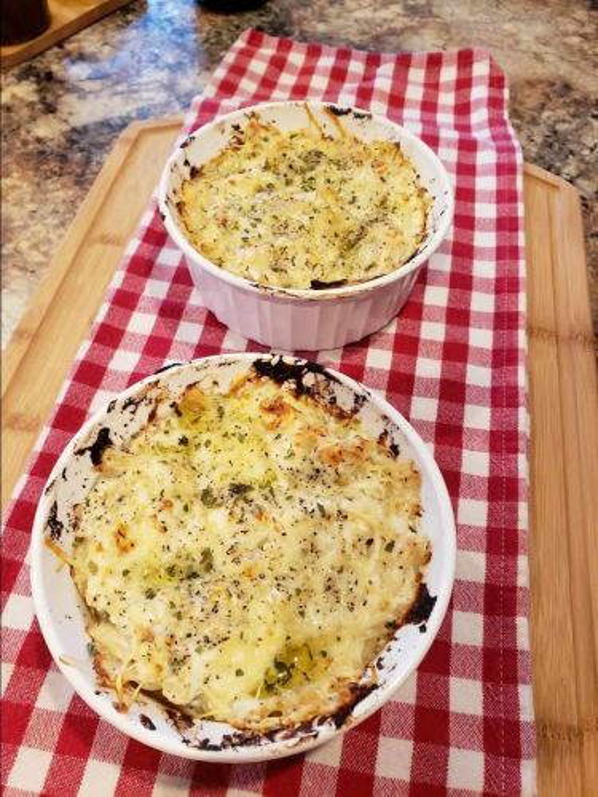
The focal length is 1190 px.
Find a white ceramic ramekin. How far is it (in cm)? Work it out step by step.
Location: (72, 611)
Edge pixels: (34, 588), (455, 534)
Size in the image = √((455 - 34)² + (588 - 534)²) = 424 px
Physical size ≈ 16.0 cm
Distance from the camera = focal length · physical size / size in the image = 1190 · 16.0 / 424 = 44.9 cm
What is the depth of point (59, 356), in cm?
58.8
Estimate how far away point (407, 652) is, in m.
0.43
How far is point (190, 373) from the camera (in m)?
0.50
